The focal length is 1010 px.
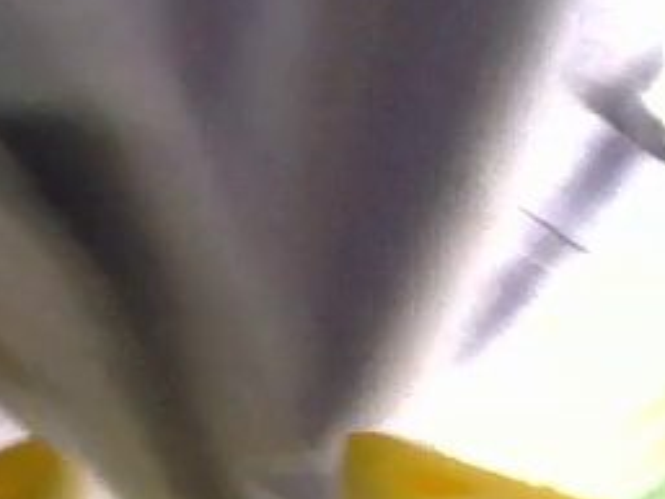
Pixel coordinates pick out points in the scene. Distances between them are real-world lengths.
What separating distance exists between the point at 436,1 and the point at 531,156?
0.143ft

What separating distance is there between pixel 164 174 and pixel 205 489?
46 millimetres

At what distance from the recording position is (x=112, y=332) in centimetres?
12.4

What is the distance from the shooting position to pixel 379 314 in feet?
0.544

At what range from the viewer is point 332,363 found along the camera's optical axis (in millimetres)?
164

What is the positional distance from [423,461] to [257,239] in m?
0.058

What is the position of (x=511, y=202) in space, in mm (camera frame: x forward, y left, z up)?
(174, -29, 8)

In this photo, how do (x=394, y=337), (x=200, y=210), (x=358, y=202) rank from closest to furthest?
1. (x=200, y=210)
2. (x=358, y=202)
3. (x=394, y=337)

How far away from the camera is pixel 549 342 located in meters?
0.217

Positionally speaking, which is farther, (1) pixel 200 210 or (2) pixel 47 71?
(1) pixel 200 210

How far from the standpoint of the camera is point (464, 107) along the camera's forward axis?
149 mm

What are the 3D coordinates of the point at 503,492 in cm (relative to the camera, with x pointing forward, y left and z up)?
(8.2, -1.3, -1.8)

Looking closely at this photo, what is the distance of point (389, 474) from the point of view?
84 mm

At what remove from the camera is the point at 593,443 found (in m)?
0.265

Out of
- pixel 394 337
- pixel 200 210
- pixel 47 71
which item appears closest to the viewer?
pixel 47 71

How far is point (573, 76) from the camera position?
0.163 meters

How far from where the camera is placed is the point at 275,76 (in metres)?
0.128

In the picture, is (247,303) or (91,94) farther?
(247,303)

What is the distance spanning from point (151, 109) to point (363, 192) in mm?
42

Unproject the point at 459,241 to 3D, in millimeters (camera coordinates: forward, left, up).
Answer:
(166, -20, 2)

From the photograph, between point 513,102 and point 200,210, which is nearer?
point 200,210

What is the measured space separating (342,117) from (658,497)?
0.724ft
